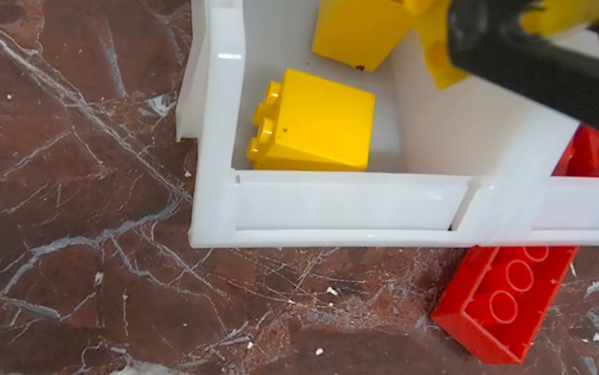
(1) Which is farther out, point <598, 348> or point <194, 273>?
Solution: Point <598, 348>
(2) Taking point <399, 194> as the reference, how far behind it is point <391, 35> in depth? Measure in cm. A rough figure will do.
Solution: 4 centimeters
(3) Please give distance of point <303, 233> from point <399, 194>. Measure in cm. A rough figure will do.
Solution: 4 centimeters
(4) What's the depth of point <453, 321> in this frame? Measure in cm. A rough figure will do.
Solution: 21 centimeters
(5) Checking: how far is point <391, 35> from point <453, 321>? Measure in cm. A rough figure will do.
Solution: 12 centimeters
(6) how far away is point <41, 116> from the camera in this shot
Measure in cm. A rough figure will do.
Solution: 19 centimeters
